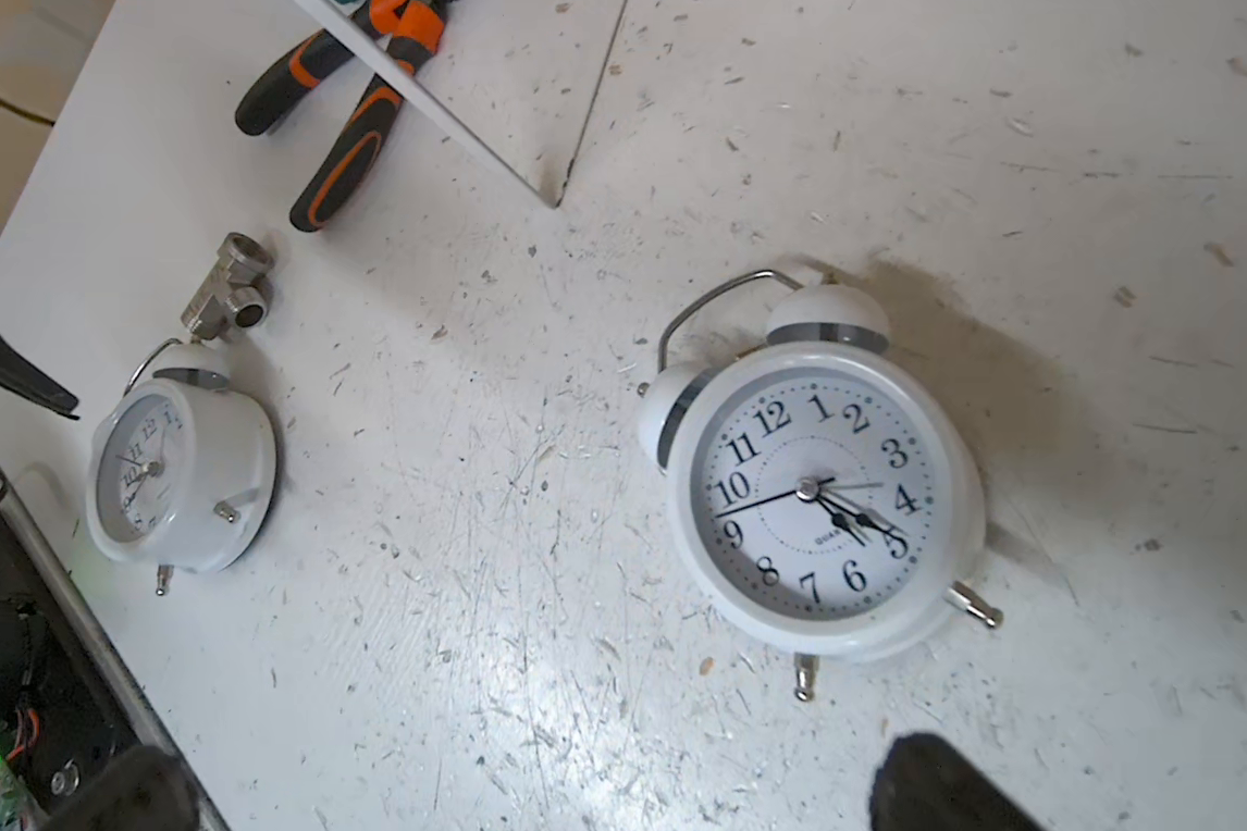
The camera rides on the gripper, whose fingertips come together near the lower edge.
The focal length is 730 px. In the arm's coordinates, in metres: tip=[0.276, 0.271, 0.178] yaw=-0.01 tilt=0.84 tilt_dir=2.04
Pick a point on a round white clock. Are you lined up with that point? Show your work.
Round white clock: at (803, 445)
Spot straight below the gripper: (756, 668)
Gap right in the picture ~ 0.023 m
Gap up in the picture ~ 0.060 m
Picture right, in the arm's axes = (cos(yaw), sin(yaw)) = (cos(-0.01), sin(-0.01)) = (1.000, -0.010)
Picture up, in the arm's axes = (-sin(yaw), cos(yaw)) = (0.010, 1.000)
Move = gap right * picture right + gap up * picture up = 0.023 * (1.000, -0.010) + 0.060 * (0.010, 1.000) = (0.024, 0.060) m
New position = tip + move = (0.276, 0.271) + (0.024, 0.060) = (0.300, 0.331) m
Length of the move = sqrt(0.024**2 + 0.060**2) = 0.065 m
Lined up (within 0.02 m)? 0.065 >= 0.02, so no
